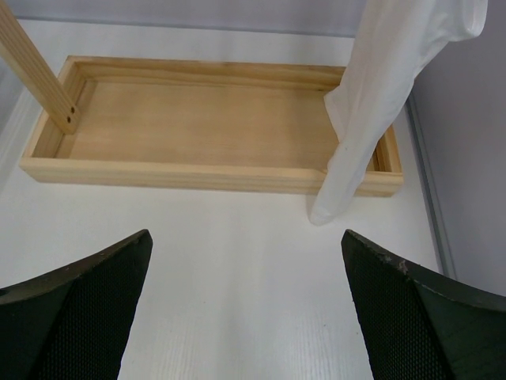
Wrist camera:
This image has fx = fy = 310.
Input: How far sideways must you move the gripper to be aligned with the white garment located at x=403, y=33? (Unit: mm)
Output: right: 119 mm
Input: How far away along the pointing direction is the white garment from the gripper fingertips? (Unit: mm)
Output: around 162 mm
